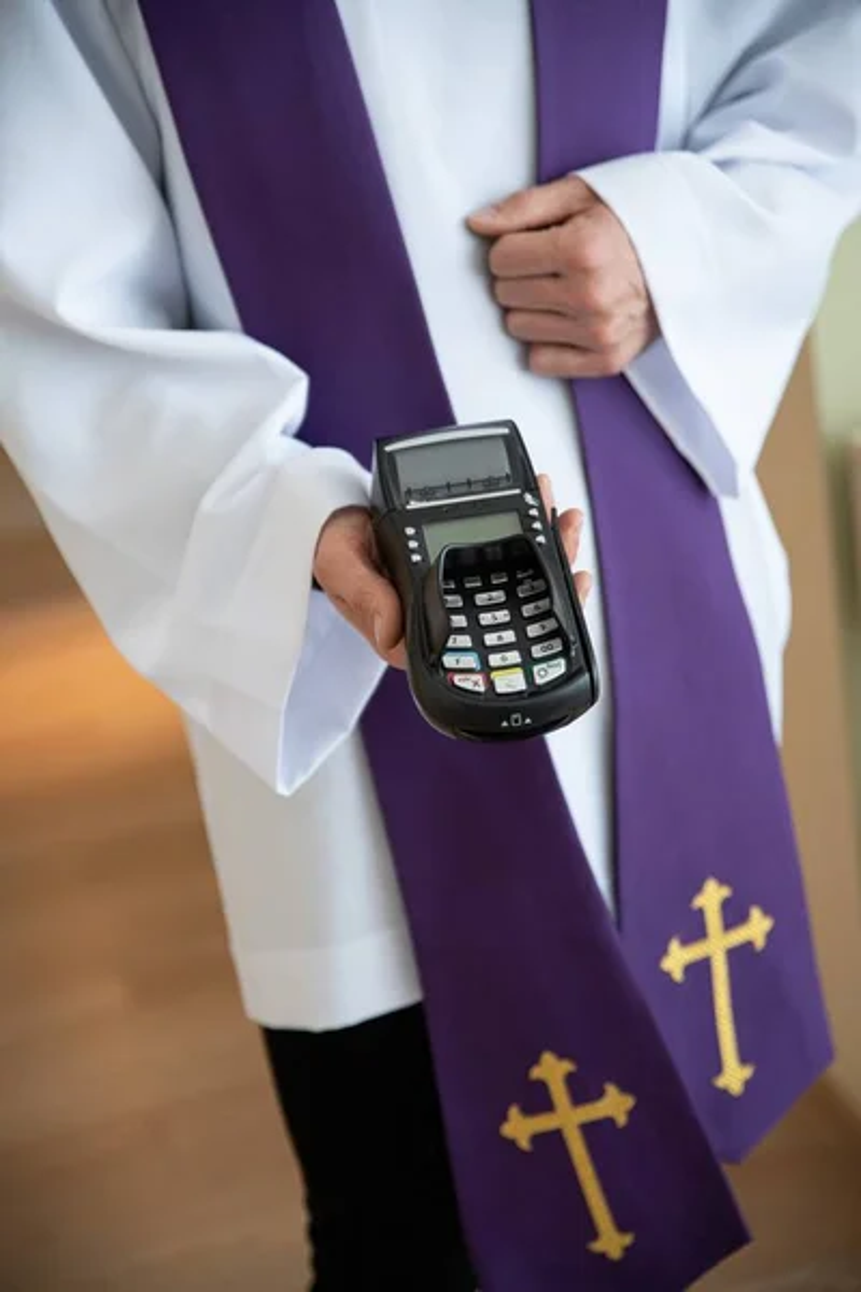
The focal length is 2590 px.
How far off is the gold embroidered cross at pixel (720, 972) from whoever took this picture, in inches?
Roughly 83.4 in.

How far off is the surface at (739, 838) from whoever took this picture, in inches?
Roughly 83.6 in.

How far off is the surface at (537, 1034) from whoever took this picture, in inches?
Roughly 82.2 in.

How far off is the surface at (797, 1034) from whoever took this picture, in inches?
Roughly 85.3 in.

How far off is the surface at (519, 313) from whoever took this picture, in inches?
Roughly 76.8 in.

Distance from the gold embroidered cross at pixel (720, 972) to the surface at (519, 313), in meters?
Roughly 0.569 m.

